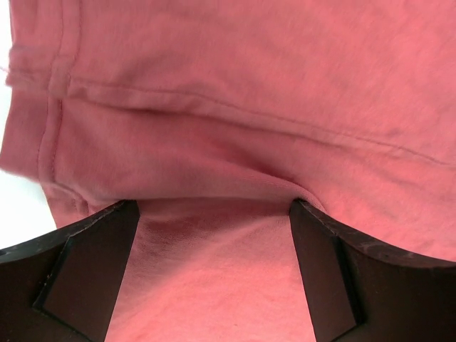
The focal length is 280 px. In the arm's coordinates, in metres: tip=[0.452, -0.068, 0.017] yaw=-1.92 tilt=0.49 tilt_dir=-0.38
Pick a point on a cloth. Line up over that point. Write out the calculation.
Cloth: pixel (212, 112)
Going straight down, the gripper lands at: (212, 205)
Gap right in the image: about 0.001 m
Gap up in the image: about 0.049 m
Image right, in the arm's axes = (cos(yaw), sin(yaw)) = (cos(-1.92), sin(-1.92)) = (-0.342, -0.940)
Image up, in the arm's axes = (-sin(yaw), cos(yaw)) = (0.940, -0.342)
Move = gap right * image right + gap up * image up = 0.001 * (-0.342, -0.940) + 0.049 * (0.940, -0.342) = (0.046, -0.018) m
Goal = tip + move = (0.452, -0.068) + (0.046, -0.018) = (0.498, -0.086) m
Length of the move = sqrt(0.046^2 + (-0.018)^2) = 0.049 m
Already lined up (within 0.02 m)? 0.049 >= 0.02, so no
